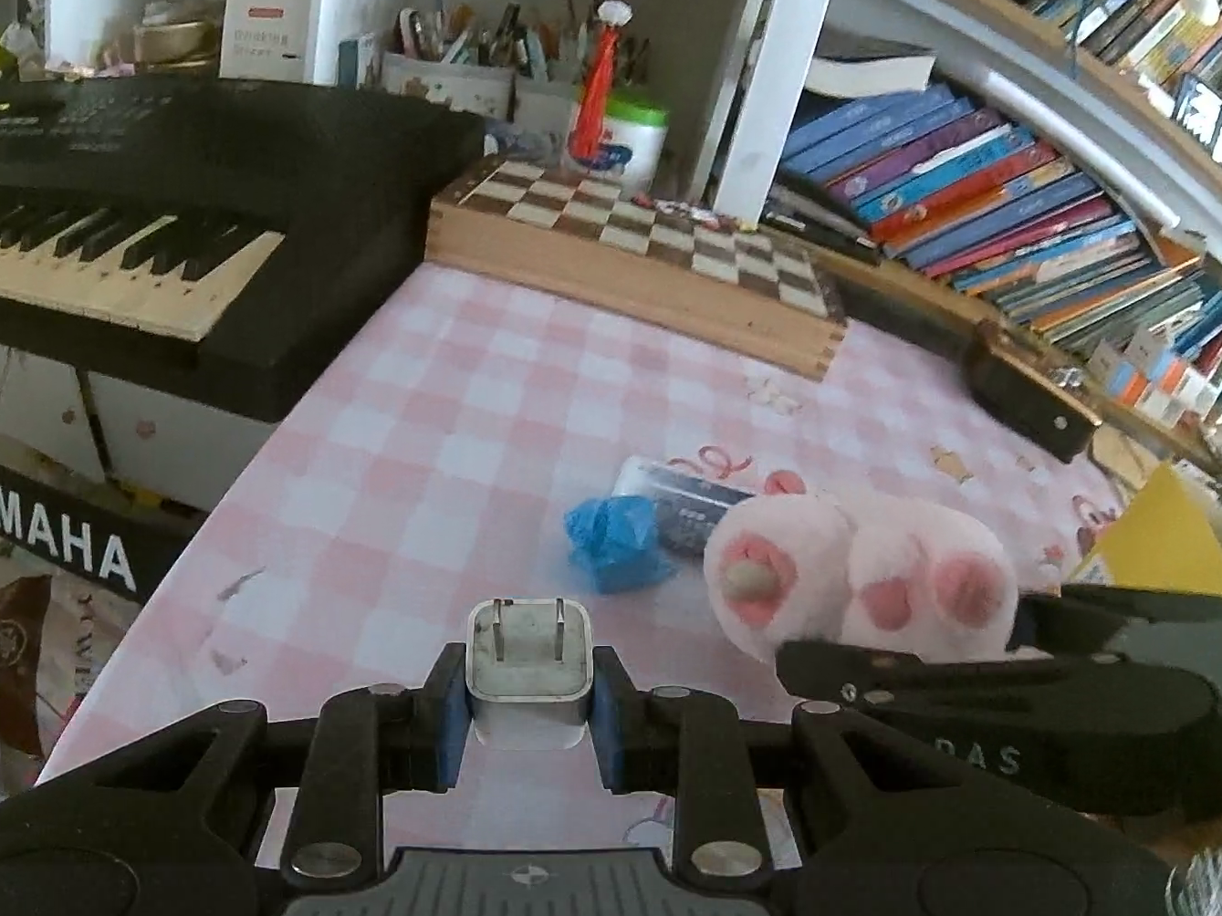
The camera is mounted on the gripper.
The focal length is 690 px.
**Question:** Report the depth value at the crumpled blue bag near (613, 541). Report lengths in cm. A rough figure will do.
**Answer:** 25cm

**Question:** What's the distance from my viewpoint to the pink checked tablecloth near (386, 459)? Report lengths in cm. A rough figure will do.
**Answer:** 30cm

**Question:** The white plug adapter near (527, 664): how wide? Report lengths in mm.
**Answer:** 25mm

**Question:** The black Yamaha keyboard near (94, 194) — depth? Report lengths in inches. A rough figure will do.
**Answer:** 16in

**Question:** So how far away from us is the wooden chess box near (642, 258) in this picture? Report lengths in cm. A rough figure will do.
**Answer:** 41cm

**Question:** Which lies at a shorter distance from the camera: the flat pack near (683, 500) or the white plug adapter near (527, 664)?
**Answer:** the white plug adapter

